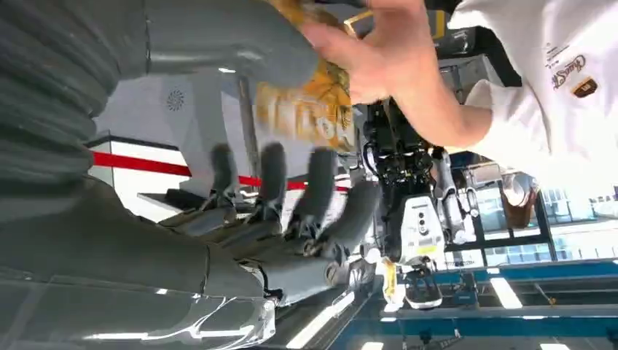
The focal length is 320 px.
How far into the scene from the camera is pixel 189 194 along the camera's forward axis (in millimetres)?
1287

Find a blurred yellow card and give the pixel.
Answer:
(313, 109)

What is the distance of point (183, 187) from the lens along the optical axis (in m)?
1.301

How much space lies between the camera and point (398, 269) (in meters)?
1.899

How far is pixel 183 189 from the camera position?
4.262ft
